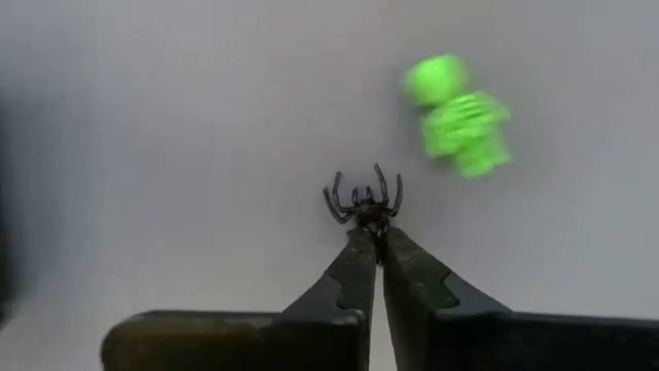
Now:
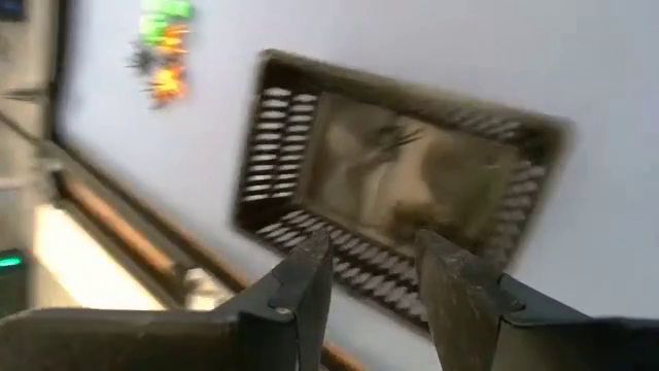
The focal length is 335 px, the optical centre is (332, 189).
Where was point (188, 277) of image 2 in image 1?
out of view
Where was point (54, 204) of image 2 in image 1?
out of view
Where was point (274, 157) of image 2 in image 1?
out of view
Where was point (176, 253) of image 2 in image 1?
out of view
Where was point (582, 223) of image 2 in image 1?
[120, 185]
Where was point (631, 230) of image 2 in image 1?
[173, 181]
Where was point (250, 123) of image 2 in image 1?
out of view
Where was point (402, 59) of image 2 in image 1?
out of view
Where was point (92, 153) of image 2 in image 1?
out of view
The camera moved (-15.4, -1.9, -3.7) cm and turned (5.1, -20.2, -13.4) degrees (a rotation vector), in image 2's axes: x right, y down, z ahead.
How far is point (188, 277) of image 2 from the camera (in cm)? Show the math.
Same point in image 1: out of view, so can't triangulate
Depth: about 29.0 cm
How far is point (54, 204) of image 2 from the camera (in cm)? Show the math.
Same point in image 1: out of view, so can't triangulate
Depth: about 39.6 cm
